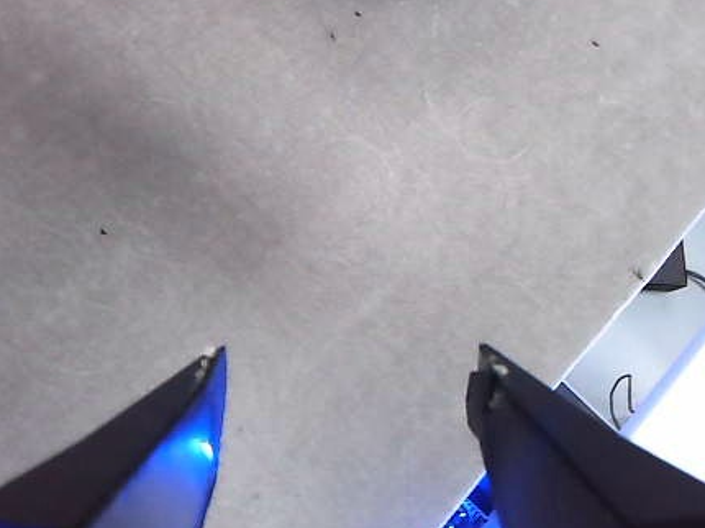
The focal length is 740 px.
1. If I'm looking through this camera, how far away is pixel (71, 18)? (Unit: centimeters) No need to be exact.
46cm
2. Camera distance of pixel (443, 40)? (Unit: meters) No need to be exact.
0.50m
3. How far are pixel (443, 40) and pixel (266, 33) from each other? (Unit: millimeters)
119mm
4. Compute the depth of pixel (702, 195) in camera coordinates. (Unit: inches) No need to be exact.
20in
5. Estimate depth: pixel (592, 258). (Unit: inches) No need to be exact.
19in
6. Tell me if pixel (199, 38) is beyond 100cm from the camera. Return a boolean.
false
